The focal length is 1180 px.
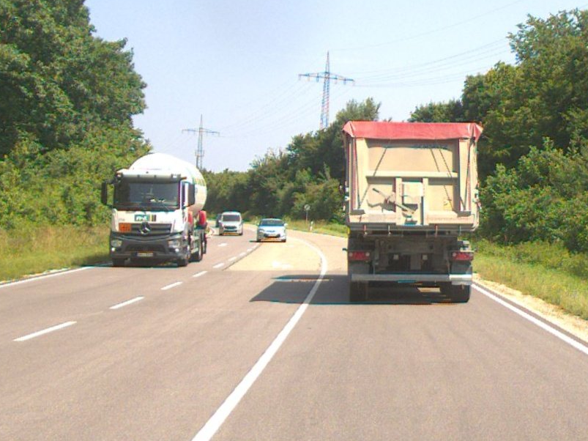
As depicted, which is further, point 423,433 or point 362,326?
point 362,326

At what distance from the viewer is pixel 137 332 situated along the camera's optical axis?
16.9 m

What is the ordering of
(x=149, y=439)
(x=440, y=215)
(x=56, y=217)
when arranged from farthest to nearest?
(x=56, y=217) > (x=440, y=215) > (x=149, y=439)

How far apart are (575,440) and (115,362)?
632 cm

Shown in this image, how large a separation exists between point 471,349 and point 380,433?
236 inches

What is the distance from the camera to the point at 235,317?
1955 cm

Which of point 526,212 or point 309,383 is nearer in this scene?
point 309,383

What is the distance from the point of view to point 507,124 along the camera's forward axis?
72.2 meters

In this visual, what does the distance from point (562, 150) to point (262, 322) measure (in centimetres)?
4342

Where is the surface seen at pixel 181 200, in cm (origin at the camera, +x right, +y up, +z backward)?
(-375, 64, -4055)

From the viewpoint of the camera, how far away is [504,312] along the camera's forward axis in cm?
2016

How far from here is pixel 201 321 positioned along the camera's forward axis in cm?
1874

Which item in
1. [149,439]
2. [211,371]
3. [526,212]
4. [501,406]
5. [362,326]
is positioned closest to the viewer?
[149,439]

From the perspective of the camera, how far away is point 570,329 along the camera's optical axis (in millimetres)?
17491

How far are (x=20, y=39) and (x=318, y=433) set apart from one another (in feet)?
204

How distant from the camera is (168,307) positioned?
71.3 feet

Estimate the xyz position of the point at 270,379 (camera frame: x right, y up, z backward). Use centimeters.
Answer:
(-22, -150, -1181)

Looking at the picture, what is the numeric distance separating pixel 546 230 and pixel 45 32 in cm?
3202

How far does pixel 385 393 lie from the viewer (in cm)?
1073

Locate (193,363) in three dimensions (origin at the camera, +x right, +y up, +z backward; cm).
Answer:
(-107, -148, -1303)

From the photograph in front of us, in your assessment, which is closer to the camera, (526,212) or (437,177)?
(437,177)

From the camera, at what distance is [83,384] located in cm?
1146

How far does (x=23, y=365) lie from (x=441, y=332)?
20.2 feet
